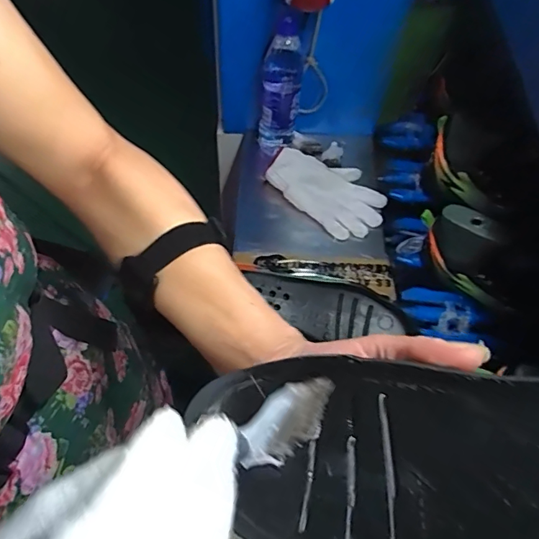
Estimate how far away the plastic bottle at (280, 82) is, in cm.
76.4
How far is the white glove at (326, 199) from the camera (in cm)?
77.8
